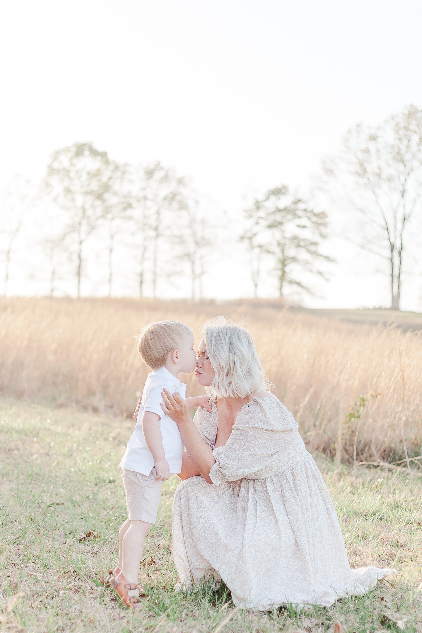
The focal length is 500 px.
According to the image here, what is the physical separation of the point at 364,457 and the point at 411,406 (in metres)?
0.66

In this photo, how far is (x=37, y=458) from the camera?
4.24 metres

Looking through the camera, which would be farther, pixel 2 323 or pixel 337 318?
pixel 337 318

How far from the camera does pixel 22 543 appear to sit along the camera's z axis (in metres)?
2.71

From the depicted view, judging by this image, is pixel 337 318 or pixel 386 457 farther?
pixel 337 318

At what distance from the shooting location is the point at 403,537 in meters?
3.00

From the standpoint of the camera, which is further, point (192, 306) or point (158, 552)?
point (192, 306)

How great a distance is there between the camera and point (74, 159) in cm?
1948

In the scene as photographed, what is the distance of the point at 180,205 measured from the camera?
21031mm

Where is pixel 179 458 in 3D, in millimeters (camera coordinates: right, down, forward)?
(-136, 604, 2125)

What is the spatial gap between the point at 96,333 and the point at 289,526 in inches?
231

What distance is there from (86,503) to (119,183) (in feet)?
59.7

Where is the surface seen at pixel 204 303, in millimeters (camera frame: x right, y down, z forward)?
(-244, -505, 18703)

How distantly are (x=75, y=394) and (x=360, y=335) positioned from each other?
163 inches

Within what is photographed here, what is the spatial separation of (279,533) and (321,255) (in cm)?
2089

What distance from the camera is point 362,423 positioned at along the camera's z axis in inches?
185

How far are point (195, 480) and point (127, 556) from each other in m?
0.40

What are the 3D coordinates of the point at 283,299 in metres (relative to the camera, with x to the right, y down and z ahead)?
(3.04, -0.73, 20.75)

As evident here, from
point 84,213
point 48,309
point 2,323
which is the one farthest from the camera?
point 84,213

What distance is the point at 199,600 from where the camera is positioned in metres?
2.10

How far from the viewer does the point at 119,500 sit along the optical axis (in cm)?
338

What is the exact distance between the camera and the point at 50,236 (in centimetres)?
1967

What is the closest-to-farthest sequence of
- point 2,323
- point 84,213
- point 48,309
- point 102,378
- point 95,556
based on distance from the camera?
point 95,556
point 102,378
point 2,323
point 48,309
point 84,213
